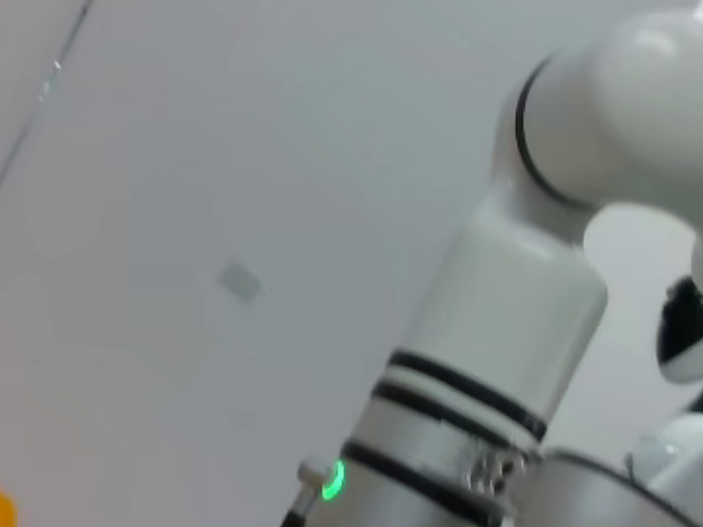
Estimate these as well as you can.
the spot at pixel (645, 315) distance from viewpoint ... 104 in.
distance from the spot at pixel (176, 14) to the spot at pixel (487, 137) ... 10 in.
the spot at pixel (252, 88) camera range ... 35 in.
the spot at pixel (487, 137) depth (from camera) ... 34 in.
